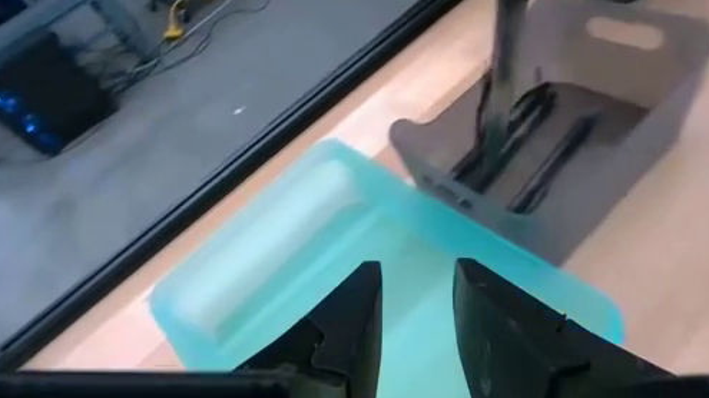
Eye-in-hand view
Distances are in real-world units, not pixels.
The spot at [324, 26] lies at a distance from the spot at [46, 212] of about 167 cm.
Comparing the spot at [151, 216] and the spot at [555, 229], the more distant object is the spot at [151, 216].
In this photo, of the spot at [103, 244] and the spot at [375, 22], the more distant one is the spot at [375, 22].
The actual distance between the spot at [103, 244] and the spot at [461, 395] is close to 201 cm.
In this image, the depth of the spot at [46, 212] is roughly 226 cm.
